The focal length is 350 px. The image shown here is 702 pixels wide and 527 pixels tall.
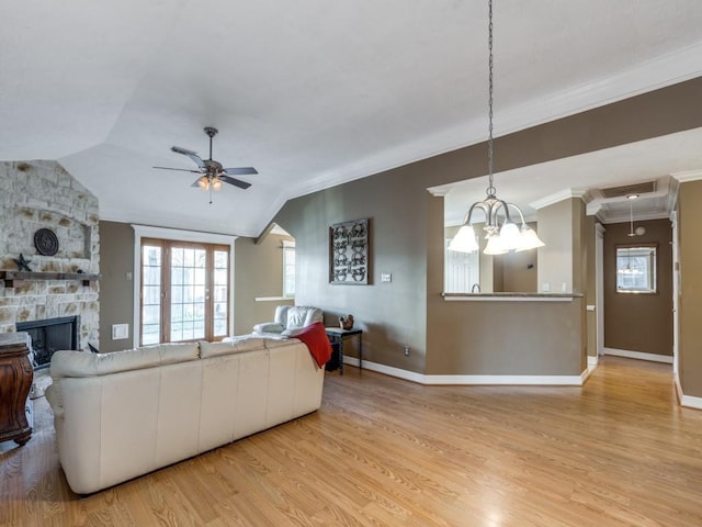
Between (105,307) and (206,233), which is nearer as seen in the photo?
(105,307)

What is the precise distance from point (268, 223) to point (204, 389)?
16.2 feet

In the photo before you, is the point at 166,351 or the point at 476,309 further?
the point at 476,309

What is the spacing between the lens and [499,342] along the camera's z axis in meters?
4.25

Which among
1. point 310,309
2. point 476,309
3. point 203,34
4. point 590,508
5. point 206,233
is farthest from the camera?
point 206,233

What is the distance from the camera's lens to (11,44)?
2.01 meters

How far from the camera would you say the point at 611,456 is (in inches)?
99.5

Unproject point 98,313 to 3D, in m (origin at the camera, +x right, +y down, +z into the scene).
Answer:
(-3.69, 0.73, 5.11)

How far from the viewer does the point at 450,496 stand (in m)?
2.06

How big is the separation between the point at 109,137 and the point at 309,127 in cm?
239

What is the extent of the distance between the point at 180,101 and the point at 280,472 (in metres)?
3.26

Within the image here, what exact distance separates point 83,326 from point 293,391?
12.0ft

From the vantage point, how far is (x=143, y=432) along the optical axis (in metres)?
2.18

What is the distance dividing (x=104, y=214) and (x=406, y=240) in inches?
184

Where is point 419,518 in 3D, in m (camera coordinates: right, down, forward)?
(0.37, 1.37, 1.87)

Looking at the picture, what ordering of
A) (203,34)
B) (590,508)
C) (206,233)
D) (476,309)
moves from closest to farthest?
1. (590,508)
2. (203,34)
3. (476,309)
4. (206,233)

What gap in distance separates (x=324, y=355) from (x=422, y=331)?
153 cm

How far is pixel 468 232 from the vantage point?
235cm

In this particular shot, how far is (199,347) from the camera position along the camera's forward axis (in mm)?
2490

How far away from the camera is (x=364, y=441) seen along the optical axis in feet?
8.96

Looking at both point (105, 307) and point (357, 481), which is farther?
point (105, 307)

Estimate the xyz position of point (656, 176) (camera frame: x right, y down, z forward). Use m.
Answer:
(3.21, -0.92, 3.68)

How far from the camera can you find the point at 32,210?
417 centimetres
